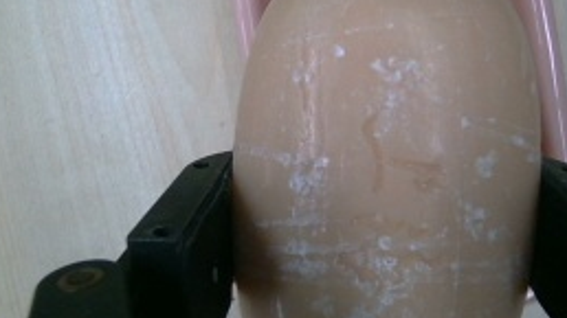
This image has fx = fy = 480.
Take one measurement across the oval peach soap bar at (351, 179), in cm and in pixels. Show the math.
Actual size ~ 5.0 cm
Edges: (233, 176), (537, 184)
Size in the image = sqrt((537 - 233)**2 + (184 - 176)**2) = 304 px
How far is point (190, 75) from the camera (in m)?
0.158
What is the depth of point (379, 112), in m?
0.071
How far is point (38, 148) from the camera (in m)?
0.159
